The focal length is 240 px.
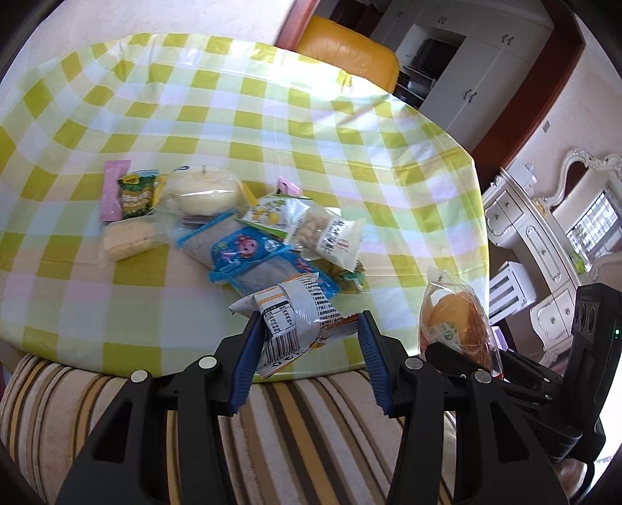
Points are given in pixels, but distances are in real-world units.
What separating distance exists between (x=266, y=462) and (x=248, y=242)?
16.9 centimetres

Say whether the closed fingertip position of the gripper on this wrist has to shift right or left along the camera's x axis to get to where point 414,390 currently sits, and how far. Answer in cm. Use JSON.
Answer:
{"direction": "right", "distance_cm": 3.4}

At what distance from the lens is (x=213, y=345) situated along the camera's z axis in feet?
0.584

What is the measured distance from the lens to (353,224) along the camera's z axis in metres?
0.246

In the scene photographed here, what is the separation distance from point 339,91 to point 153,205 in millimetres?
535

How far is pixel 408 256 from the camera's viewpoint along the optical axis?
0.351 m

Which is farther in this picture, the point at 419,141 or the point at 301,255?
the point at 419,141

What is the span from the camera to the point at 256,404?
14.7 centimetres

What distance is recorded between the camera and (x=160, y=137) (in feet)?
0.980

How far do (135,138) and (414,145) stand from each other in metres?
0.564

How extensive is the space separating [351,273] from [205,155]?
27.3 cm

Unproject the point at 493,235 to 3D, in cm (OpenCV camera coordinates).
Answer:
(110.2, -14.1, 115.1)

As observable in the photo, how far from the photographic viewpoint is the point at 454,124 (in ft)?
5.072

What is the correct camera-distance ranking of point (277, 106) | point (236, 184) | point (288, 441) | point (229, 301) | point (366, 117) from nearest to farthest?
point (288, 441)
point (229, 301)
point (236, 184)
point (277, 106)
point (366, 117)

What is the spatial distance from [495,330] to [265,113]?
68.3cm

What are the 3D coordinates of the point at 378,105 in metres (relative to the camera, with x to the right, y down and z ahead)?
(0.170, -0.396, 0.509)

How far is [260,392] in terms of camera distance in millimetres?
163

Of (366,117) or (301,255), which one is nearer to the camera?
(301,255)

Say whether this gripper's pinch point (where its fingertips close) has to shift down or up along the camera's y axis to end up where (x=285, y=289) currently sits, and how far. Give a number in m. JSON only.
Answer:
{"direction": "up", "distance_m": 0.019}

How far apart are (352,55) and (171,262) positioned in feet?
4.738

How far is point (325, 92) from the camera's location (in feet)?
1.624

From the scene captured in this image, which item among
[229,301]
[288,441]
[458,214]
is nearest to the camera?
[288,441]

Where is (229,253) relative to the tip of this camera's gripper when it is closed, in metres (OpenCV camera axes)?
(-0.066, -0.039, 0.056)

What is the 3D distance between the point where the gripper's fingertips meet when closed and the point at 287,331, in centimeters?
2.4

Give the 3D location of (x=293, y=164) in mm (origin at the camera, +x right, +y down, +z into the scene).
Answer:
(-31, -158, 378)

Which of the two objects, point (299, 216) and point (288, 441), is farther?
point (299, 216)

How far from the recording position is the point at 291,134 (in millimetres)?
429
